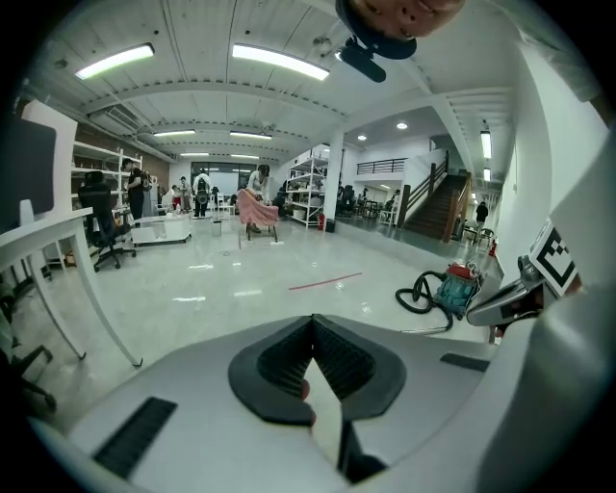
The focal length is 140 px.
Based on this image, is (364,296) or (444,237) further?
(444,237)

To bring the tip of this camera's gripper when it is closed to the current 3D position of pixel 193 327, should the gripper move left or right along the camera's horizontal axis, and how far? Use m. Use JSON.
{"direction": "left", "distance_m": 0.735}

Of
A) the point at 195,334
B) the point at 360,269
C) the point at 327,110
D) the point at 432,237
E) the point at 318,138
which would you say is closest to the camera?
the point at 195,334

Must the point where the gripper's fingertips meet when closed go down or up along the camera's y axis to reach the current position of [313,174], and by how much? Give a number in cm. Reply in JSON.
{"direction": "up", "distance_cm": 184.7}

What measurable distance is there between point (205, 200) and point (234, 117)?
2660mm

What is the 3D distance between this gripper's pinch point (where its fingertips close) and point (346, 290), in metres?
1.305

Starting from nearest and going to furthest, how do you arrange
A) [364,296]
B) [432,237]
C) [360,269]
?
1. [364,296]
2. [360,269]
3. [432,237]

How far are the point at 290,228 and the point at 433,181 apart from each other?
5.704m

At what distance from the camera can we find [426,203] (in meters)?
4.262

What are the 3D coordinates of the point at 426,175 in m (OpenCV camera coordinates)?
(4.310, -2.510, 4.186)

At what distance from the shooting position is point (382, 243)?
8.306 feet

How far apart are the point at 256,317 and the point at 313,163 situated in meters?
3.618

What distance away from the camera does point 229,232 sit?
111.66 inches

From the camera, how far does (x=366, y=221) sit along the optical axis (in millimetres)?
4328

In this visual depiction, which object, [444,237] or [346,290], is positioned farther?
[444,237]

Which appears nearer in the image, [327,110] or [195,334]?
[195,334]

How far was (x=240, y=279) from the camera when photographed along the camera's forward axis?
1.295 meters

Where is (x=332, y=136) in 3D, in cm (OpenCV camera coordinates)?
(60.3, -284.2, 329.0)

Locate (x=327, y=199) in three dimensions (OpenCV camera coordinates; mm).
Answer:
(475, -1161, 3709)

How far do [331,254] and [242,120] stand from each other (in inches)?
173.88

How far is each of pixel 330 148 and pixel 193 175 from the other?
6.181 m

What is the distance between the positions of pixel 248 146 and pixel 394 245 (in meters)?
6.589

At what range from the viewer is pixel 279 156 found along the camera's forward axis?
5939mm

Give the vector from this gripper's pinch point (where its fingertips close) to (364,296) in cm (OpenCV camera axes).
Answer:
(48.9, 42.4, 112.2)

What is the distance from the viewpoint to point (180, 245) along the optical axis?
1.905 m

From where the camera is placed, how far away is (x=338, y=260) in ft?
6.511

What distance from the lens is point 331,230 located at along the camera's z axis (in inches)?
149.37
